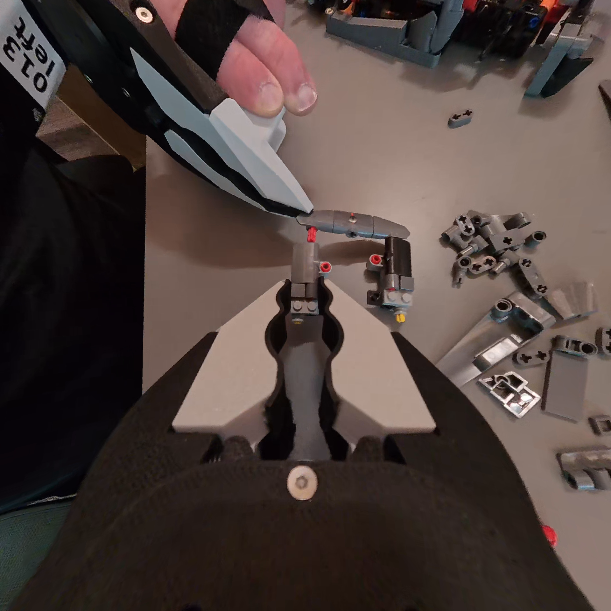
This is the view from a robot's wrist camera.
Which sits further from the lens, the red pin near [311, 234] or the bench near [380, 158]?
The bench is further.
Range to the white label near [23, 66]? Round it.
Somewhere near 13 centimetres.
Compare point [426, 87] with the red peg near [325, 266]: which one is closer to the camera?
That would be the red peg near [325, 266].
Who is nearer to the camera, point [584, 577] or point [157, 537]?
Point [157, 537] is closer.
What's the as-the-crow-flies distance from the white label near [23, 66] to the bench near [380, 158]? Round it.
Best guess: 20 centimetres.
